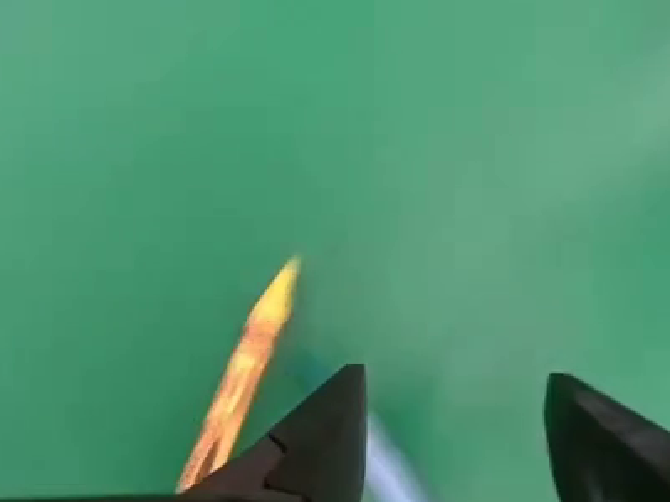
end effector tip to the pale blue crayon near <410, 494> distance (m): 0.09
